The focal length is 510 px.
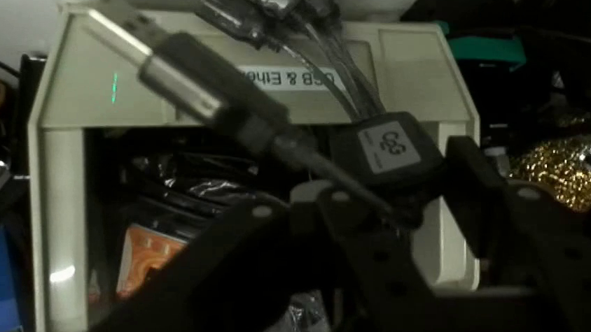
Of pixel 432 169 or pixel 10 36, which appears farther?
pixel 10 36

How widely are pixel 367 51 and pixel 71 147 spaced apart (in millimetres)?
163

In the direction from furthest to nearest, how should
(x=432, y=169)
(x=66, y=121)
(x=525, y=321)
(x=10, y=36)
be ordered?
(x=10, y=36)
(x=66, y=121)
(x=432, y=169)
(x=525, y=321)

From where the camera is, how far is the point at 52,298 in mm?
245

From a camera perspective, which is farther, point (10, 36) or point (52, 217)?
point (10, 36)

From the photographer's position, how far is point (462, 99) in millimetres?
280

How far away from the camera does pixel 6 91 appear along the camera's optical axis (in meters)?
0.345

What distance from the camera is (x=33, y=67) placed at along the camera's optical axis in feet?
1.076

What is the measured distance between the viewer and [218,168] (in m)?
0.352

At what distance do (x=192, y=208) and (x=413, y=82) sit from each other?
0.171m

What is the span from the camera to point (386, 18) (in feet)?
1.142

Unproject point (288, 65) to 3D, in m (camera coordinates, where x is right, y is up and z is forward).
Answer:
(-0.004, 0.053, 0.270)

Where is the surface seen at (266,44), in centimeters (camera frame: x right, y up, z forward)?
(-1.5, 6.4, 26.9)

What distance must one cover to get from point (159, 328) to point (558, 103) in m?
0.325

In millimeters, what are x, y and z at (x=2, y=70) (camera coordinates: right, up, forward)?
(-191, 63, 342)

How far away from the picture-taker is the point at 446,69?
29.1 cm

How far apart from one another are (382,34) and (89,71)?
162 mm

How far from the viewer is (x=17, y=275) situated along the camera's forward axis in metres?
0.376

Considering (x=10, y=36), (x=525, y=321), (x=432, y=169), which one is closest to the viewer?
(x=525, y=321)

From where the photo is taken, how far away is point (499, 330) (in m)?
0.084

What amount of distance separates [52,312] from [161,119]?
0.336 feet

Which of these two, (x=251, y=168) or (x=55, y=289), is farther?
(x=251, y=168)

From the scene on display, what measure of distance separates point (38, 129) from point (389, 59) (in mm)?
184
